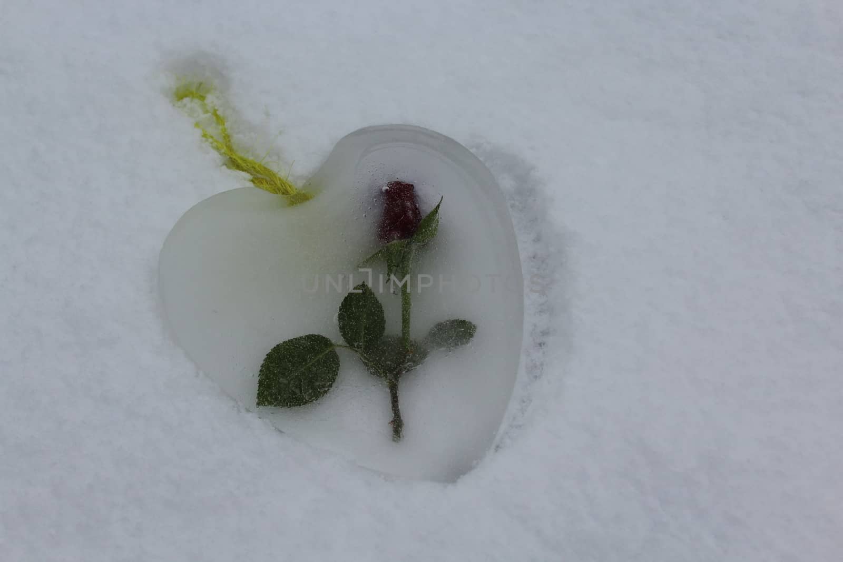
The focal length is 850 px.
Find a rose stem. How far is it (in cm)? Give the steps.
Position in the image: (407, 344)
Edge pixels: (394, 440), (405, 269)
Span in pixels = √((405 - 394)² + (440 - 269)²) = 171 px
Real span ≈ 9.1 cm
Depth = focal length × real span / span in pixels = 850 × 9.1 / 171 = 45.2 cm
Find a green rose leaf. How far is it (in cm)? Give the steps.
Position in the image: (297, 372)
Edge pixels: (257, 398), (333, 348)
Span in pixels = √((333 - 257)² + (398 - 348)²) = 91 px
Real span ≈ 4.8 cm
Depth = focal length × real span / span in pixels = 850 × 4.8 / 91 = 44.8 cm
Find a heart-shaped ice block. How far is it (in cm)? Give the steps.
Position in the image: (296, 292)
Edge pixels: (172, 232), (518, 358)
Span in pixels = √((518 - 172)² + (358 - 232)²) = 368 px
Real span ≈ 20.2 cm
Depth = focal length × real span / span in pixels = 850 × 20.2 / 368 = 46.7 cm
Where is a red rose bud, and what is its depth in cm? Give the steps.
Position in the image: (399, 212)
Edge pixels: (394, 240), (402, 181)
Span in pixels = √((402 - 394)² + (240 - 181)²) = 60 px
Real span ≈ 3.3 cm
Depth = focal length × real span / span in pixels = 850 × 3.3 / 60 = 46.8 cm
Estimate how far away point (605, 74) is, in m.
0.500
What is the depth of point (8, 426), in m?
0.450
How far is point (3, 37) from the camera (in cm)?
49.4
